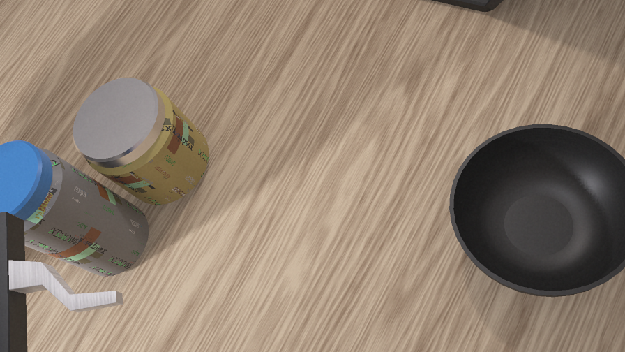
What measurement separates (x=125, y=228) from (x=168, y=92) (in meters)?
0.17

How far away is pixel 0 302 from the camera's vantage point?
0.23 metres

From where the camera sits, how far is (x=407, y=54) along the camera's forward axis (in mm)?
521

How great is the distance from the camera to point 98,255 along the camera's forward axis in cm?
46.5

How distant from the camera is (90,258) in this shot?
46.3 cm

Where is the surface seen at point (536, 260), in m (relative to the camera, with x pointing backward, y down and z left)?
(-0.409, 0.063, -0.166)

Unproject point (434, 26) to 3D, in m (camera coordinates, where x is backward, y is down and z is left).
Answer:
(-0.525, -0.141, -0.115)

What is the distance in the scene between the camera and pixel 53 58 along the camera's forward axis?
0.66 metres

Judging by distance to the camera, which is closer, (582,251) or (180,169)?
(582,251)

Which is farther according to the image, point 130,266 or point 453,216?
point 130,266

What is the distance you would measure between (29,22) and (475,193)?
1.942ft

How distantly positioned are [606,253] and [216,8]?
456 millimetres

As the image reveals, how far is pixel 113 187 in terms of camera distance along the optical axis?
0.55 meters

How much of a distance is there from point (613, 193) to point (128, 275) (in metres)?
0.41

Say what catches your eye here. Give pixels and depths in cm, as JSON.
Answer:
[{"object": "bowl", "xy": [542, 209], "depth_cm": 42.4}, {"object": "jar", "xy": [70, 211], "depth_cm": 41.8}]

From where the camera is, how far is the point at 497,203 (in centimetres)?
43.4

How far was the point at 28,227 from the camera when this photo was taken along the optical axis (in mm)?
399

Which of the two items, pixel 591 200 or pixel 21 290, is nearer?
pixel 21 290
